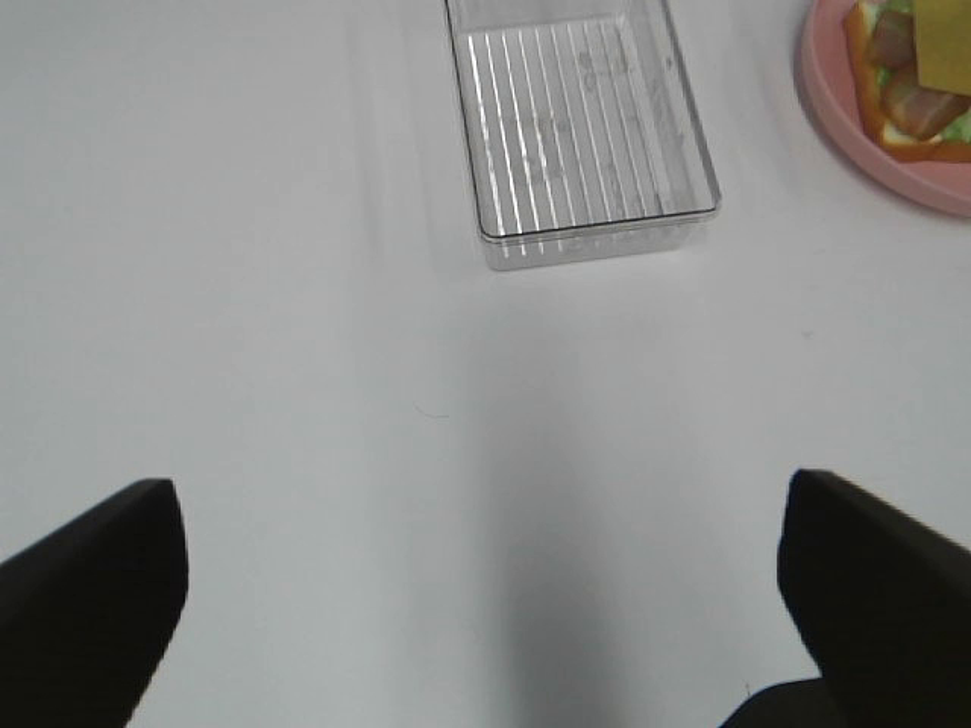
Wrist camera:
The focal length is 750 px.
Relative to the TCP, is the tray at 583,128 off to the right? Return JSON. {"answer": true}
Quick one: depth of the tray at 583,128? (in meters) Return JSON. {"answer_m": 0.478}
